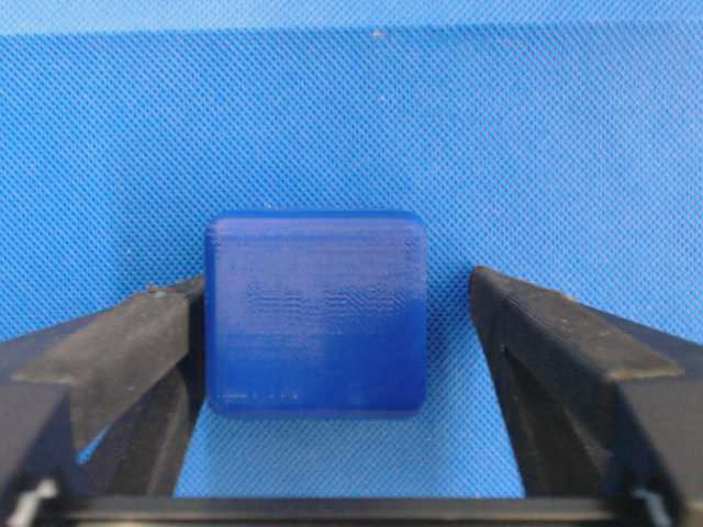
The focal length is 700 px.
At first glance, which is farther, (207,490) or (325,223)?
(207,490)

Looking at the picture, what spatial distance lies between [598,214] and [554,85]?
1.31 inches

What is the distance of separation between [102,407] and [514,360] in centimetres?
7.8

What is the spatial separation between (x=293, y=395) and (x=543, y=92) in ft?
0.312

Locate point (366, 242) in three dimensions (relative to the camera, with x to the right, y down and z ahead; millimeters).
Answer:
(5, -3, 130)

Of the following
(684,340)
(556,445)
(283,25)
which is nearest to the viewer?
(684,340)

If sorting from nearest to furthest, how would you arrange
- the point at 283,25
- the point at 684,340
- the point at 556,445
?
the point at 684,340 < the point at 556,445 < the point at 283,25

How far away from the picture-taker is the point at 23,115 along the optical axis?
16.8 centimetres

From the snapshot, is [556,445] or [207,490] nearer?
[556,445]

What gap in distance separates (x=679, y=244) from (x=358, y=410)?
9.6cm

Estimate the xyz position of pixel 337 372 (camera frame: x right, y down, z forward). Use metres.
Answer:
(0.000, 0.021, 0.131)

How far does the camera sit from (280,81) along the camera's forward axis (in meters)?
0.168

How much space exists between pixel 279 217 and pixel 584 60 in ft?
0.292

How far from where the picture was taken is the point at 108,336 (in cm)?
11.3

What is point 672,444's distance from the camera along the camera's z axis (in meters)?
0.087

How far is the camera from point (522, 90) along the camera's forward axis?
0.168m

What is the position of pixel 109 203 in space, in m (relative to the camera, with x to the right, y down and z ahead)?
(-0.056, -0.013, 0.170)

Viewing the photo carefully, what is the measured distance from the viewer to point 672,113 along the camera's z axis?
0.169m

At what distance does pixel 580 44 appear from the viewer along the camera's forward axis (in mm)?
167

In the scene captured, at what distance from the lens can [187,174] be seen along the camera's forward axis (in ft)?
0.555

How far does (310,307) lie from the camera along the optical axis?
13.0cm

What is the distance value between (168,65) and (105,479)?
0.314 ft

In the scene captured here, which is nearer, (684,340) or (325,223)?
(684,340)
